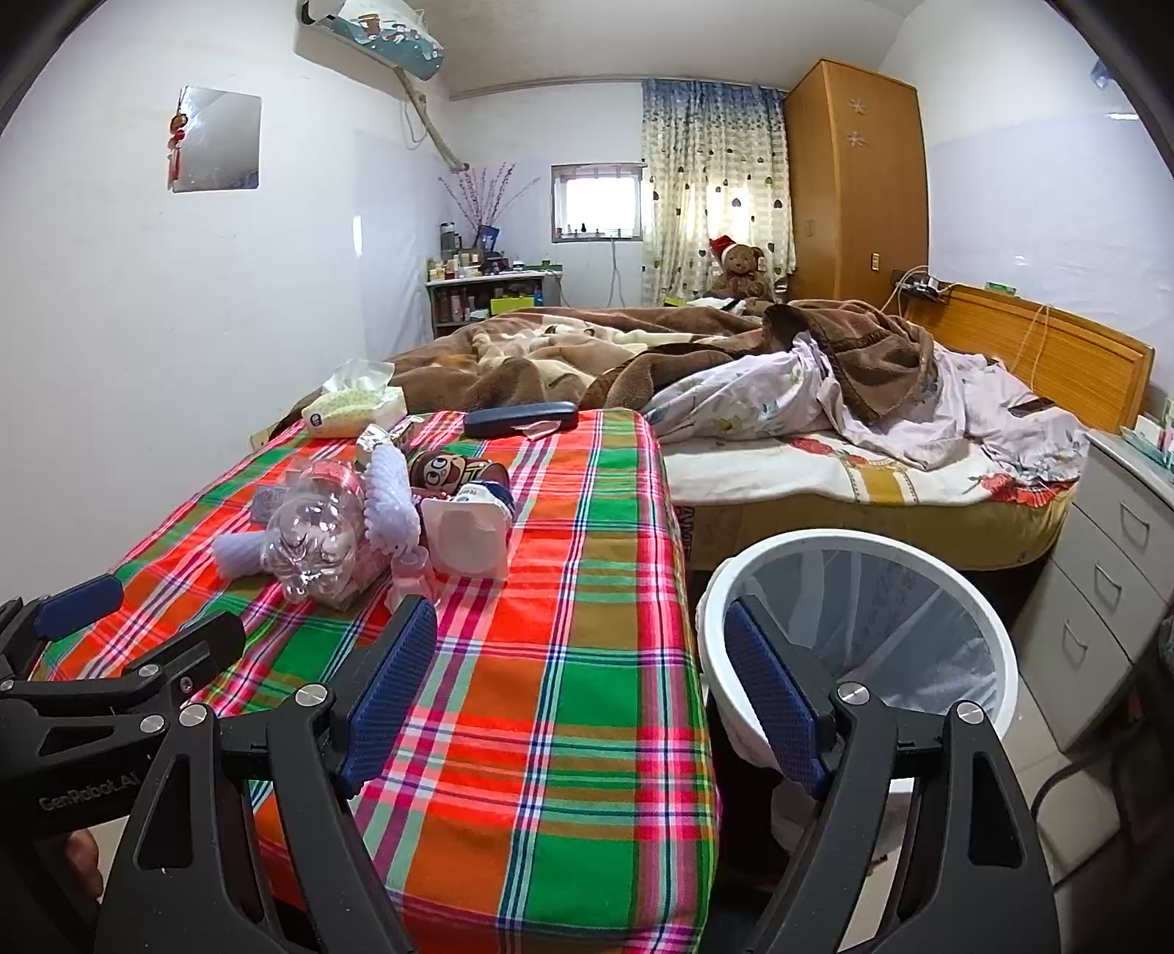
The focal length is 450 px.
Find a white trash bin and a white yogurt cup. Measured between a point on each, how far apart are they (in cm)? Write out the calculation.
White trash bin: at (947, 588), depth ≈ 26.5 cm
White yogurt cup: at (470, 544), depth ≈ 30.6 cm
Difference in the image plane ≈ 37.4 cm
Depth difference = 30.6 - 26.5 = 4.1 cm
Distance = √(difference in the image plane² + depth difference²) = √(37.4² + 4.1²) = 37.6 cm
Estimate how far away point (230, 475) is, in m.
0.488
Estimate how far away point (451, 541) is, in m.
0.304
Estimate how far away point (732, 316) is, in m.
1.497
